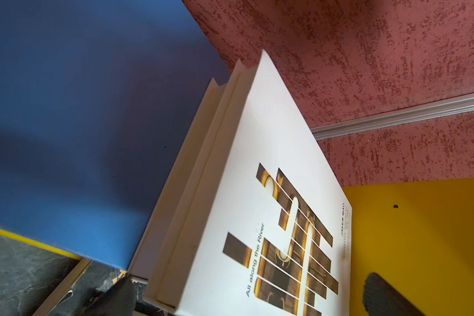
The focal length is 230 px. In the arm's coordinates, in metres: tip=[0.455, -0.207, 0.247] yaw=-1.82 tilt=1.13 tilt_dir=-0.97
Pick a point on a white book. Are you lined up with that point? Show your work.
White book: at (241, 259)
Where the gripper would land if lowered straight down: (208, 283)
Error right in the picture ≈ 0.025 m
Error up in the picture ≈ 0.006 m
Picture right, in the arm's axes = (cos(yaw), sin(yaw)) = (cos(-1.82), sin(-1.82)) = (-0.247, -0.969)
Picture up, in the arm's axes = (-sin(yaw), cos(yaw)) = (0.969, -0.247)
Move = error right × picture right + error up × picture up = 0.025 × (-0.247, -0.969) + 0.006 × (0.969, -0.247) = (0.000, -0.026) m
Goal = tip + move = (0.455, -0.207) + (0.000, -0.026) = (0.455, -0.233) m
Length of the move = √(0.000² + (-0.026)²) = 0.026 m
Lined up (within 0.02 m)? 0.026 ≥ 0.02, so no
